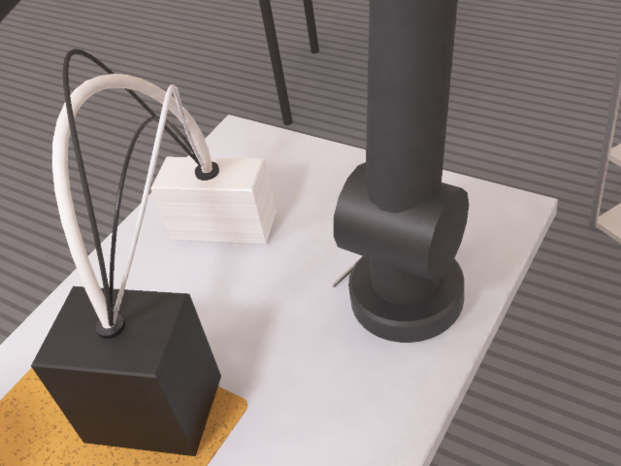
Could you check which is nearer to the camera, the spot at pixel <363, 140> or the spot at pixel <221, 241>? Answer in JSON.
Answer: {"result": "spot at pixel <221, 241>"}
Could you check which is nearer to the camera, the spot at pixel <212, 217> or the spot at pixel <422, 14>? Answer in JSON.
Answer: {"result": "spot at pixel <422, 14>"}
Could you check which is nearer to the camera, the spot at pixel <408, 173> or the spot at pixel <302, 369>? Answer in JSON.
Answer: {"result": "spot at pixel <408, 173>"}
